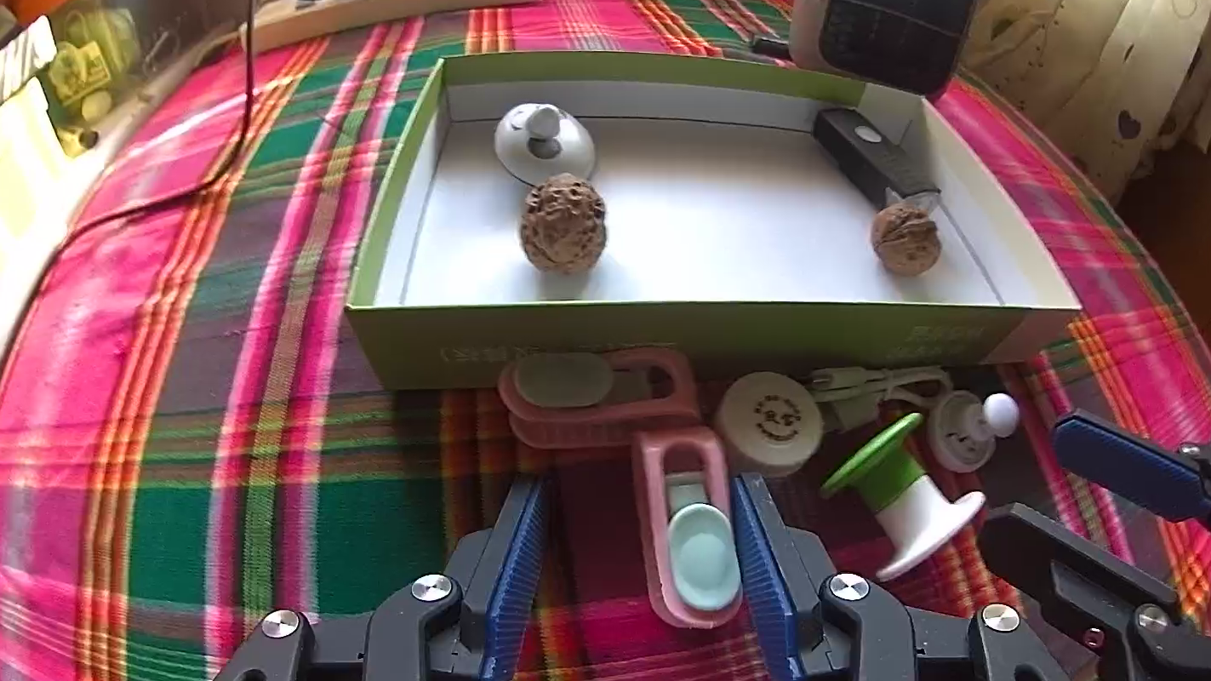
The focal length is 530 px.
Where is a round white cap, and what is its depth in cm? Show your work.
Pixel: (769, 421)
Edge pixels: (744, 376), (796, 470)
Size in the image = sqrt((796 - 744)^2 + (470 - 376)^2) = 107 px
Real size ≈ 2.7 cm
Distance = focal length * real size / size in the image = 530 * 2.7 / 107 = 13.4 cm
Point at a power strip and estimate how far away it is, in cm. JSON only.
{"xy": [397, 0], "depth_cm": 29.8}
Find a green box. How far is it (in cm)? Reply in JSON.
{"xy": [678, 328], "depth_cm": 12.4}
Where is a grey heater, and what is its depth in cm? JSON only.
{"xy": [887, 4], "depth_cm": 23.0}
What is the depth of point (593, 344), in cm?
12.6
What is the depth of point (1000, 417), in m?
0.118
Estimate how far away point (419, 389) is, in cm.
13.8
